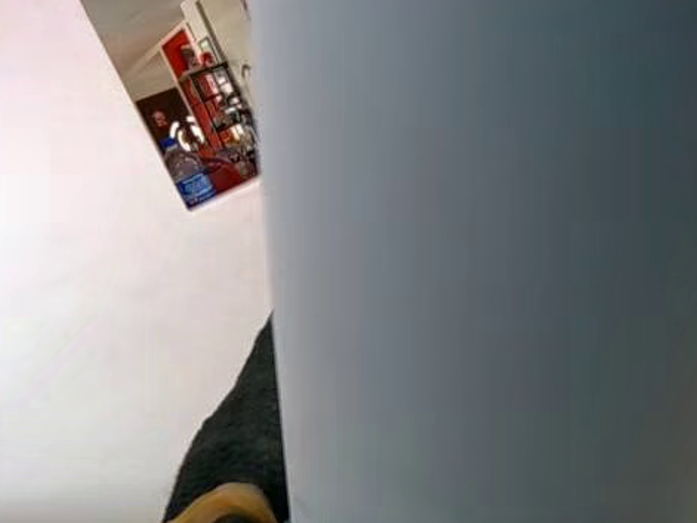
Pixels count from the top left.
Question: depth check: point [117, 206] vs the leg at [530, 264], which is farther
Answer: I'd go with point [117, 206].

Question: Tell me the distance from the viewpoint to point [159, 265]. A rough figure will do.
Answer: About 0.92 m.

Question: Point [77, 230] — depth? A rough figure will do.
Answer: I'd say 0.84 m.

Question: Depth-wise, which is further back, point [83, 334] or point [669, 393]?
Answer: Point [83, 334] is the farther one.

Question: Which sits in front relative to the camera, point [419, 231] or point [139, 285]?
Answer: It's point [419, 231].

Question: Say how far point [159, 265] is from the leg at [530, 264]. A rough figure will do.
Answer: Best guess: 0.93 m.

Question: Could you work out the distance between point [83, 334] and point [77, 230]? A rough figure will do.
Answer: Looks like 0.15 m.

